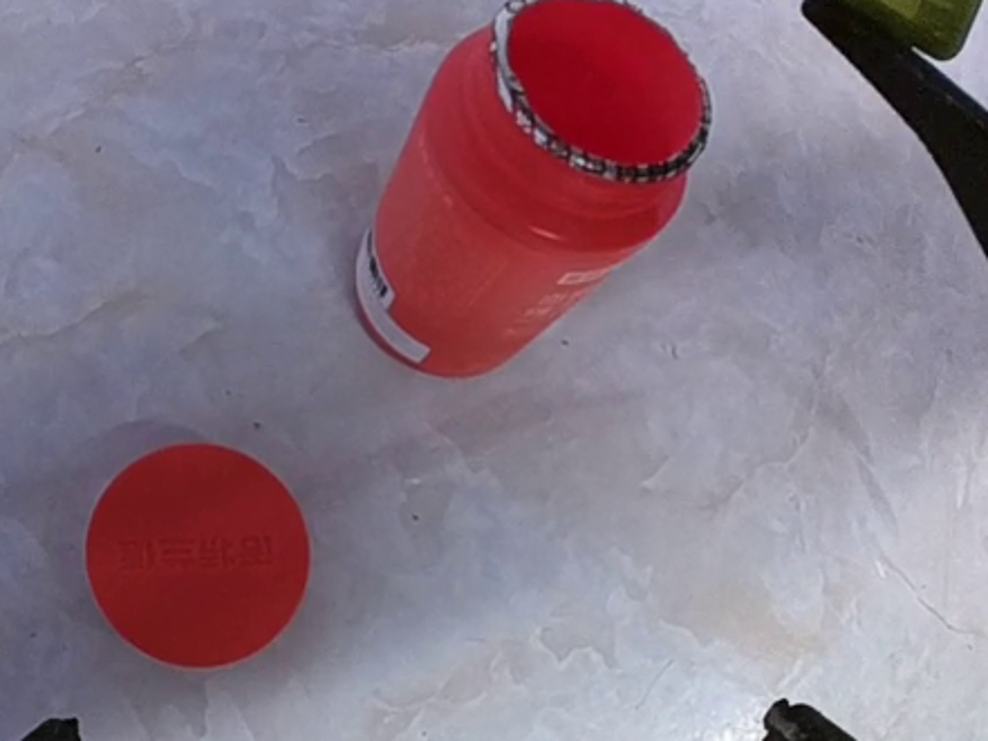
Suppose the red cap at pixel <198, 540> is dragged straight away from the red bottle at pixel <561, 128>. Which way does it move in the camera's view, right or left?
left
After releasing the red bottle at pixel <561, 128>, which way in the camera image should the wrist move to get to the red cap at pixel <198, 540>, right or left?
left
